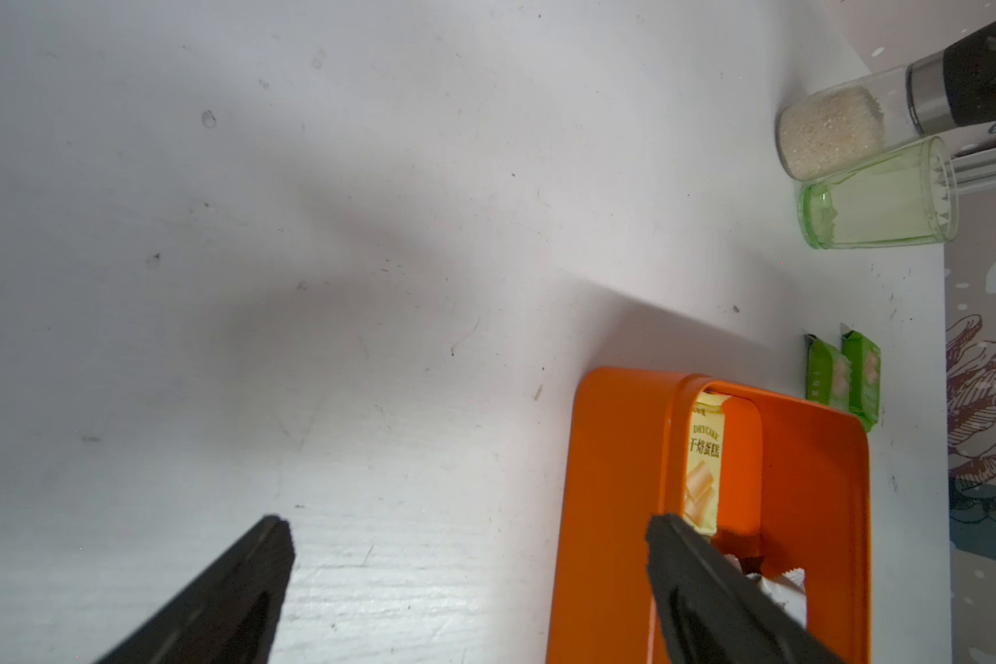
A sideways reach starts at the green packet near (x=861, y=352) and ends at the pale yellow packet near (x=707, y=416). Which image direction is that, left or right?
left
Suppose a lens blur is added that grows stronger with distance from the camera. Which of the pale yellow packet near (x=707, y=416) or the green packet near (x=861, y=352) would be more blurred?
the green packet
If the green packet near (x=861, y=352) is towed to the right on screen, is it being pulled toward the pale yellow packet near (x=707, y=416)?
no
